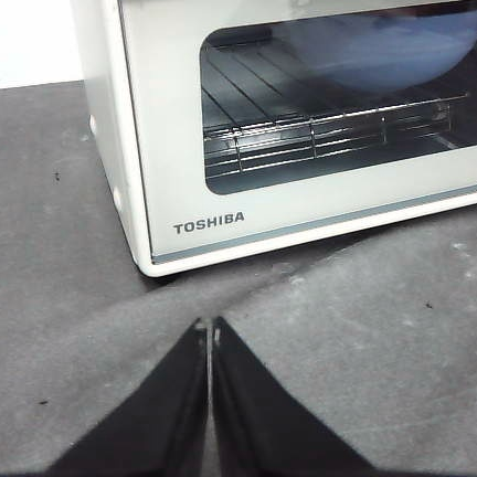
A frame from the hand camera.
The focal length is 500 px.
The gap between the jaw tips and the blue bowl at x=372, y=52 is about 24.3 centimetres.
